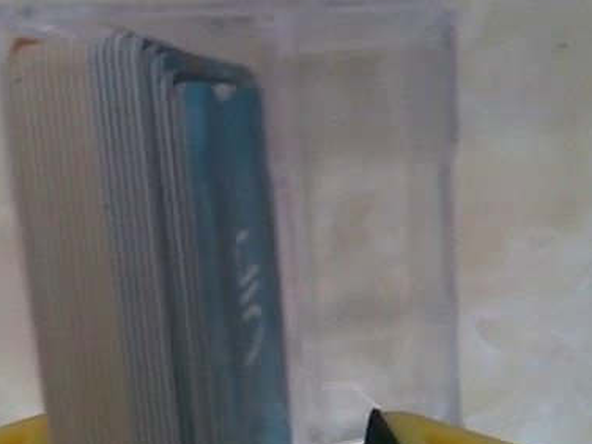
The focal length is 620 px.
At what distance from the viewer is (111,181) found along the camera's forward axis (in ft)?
0.222

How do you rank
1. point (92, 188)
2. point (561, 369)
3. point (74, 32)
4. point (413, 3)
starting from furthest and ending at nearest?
point (561, 369), point (413, 3), point (74, 32), point (92, 188)

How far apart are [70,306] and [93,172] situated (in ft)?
0.053

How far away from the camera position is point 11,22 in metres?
0.123

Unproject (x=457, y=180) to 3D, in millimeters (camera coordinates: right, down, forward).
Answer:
(40, -10, 160)

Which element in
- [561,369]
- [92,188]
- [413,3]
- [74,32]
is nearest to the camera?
[92,188]

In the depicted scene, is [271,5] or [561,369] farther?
[561,369]

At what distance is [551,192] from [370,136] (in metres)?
0.053

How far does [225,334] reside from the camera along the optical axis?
0.078 metres

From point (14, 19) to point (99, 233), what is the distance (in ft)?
0.261

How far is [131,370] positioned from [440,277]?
10.7cm

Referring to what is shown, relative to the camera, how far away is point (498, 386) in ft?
0.565

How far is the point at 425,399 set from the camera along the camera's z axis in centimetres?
16.6

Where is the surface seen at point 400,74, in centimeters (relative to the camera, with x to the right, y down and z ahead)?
(2.5, -3.5, 15.1)

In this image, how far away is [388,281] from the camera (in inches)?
6.22

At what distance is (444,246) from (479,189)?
17mm

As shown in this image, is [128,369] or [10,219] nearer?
[128,369]

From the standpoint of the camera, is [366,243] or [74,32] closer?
[74,32]

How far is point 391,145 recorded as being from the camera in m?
0.153

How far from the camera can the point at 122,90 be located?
67 mm

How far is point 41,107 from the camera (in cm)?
6.7

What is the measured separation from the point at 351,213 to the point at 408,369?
0.044 metres

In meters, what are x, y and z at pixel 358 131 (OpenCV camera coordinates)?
(0.015, -0.022, 0.150)
